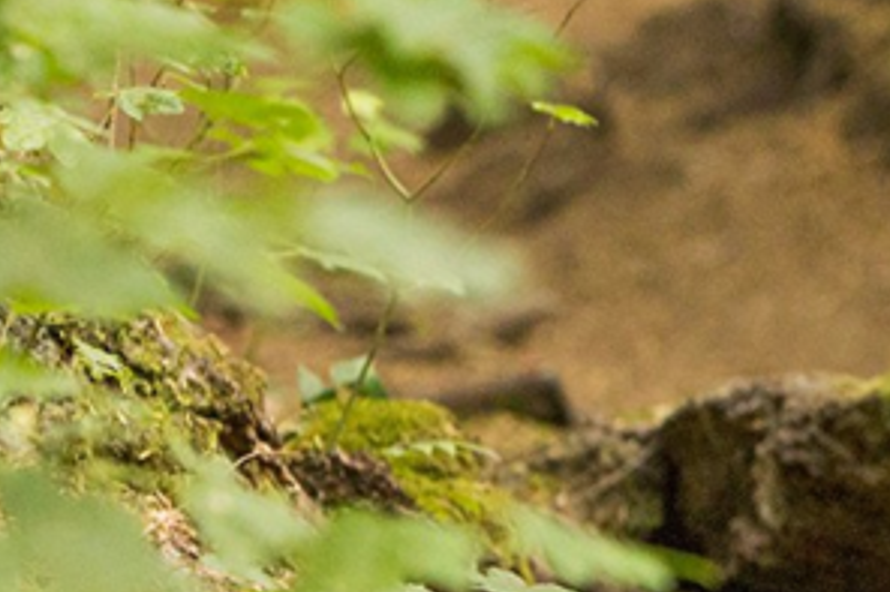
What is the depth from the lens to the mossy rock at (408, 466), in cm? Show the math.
Edges: (284, 441), (506, 494)
Real size across the line of sight ≈ 38.9 cm
Size in the image = √((506 - 284)² + (494 - 441)²) = 228 px
Focal length ≈ 5010 px
Distance = focal length × real size / size in the image = 5010 × 38.9 / 228 = 854.8 cm
